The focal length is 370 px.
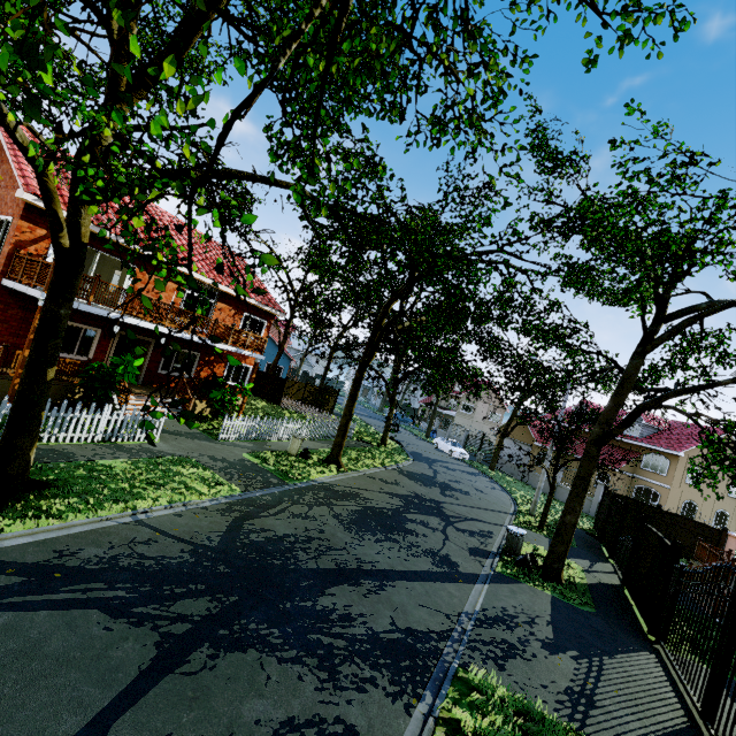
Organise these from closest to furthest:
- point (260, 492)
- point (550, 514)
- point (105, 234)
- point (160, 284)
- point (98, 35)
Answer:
point (160, 284), point (105, 234), point (260, 492), point (98, 35), point (550, 514)

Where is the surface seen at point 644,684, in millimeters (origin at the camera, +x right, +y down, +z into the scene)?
(5763, 6602, 7668)

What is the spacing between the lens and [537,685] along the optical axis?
6.68m

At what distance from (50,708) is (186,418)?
3.83m

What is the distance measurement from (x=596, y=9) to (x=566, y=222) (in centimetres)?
842

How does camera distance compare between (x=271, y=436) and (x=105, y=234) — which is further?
(x=271, y=436)

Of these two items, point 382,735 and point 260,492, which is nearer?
point 382,735

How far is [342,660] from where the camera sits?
593cm

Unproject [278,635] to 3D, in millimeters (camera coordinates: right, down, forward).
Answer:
(-1462, 4385, 6035)

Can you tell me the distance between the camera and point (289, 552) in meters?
8.67

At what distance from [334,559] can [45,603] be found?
5485 millimetres

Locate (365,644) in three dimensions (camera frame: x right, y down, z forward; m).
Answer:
(-0.05, 4.85, 6.45)

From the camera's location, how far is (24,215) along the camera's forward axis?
12.6 metres

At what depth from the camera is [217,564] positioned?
291 inches

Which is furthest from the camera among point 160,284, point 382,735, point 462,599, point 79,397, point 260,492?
point 79,397

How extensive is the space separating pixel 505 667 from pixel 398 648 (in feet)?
7.10

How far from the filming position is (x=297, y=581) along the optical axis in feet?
25.1

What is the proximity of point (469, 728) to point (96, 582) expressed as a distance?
20.2 ft

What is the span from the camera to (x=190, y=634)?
550cm

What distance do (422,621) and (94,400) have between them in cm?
1251

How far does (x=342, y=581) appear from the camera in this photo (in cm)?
818

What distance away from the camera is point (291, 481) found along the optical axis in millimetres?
13766
